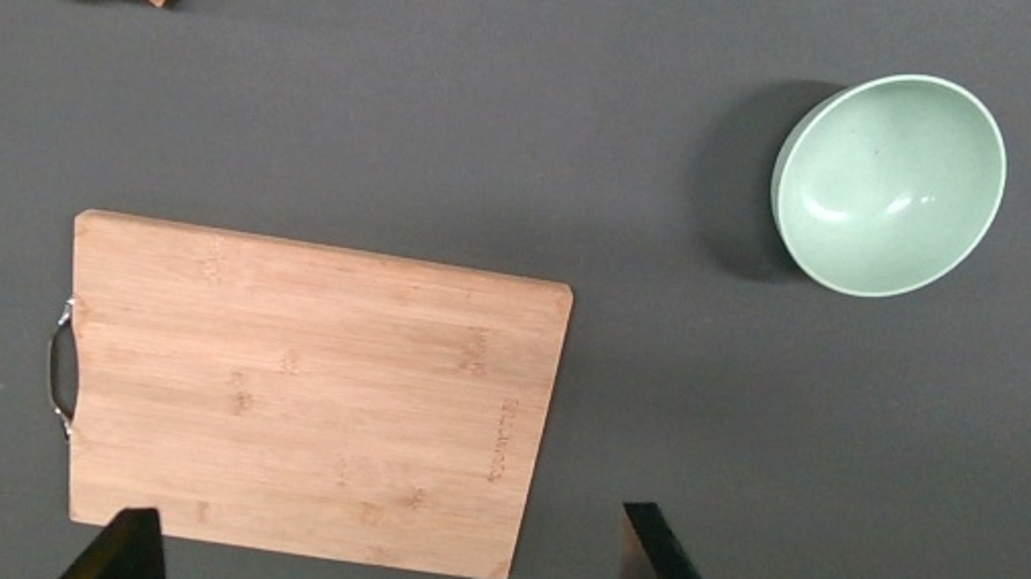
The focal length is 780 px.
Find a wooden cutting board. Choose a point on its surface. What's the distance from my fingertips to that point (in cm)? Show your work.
Where the fingertips would meet: pixel (394, 556), depth ≈ 16.4 cm
Wooden cutting board: pixel (297, 398), depth ≈ 54.8 cm
Forward = object depth - fingertip depth = 54.8 - 16.4 = 38.4 cm
Right of the fingertips ≈ -9.2 cm
Down from the fingertips ≈ 3.4 cm
Straight-line distance = √(forward² + right² + down²) = √(38.4² + (-9.2)² + 3.4²) = 39.6 cm
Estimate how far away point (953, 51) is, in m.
0.49
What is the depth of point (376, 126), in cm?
50.4
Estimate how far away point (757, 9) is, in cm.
48.5
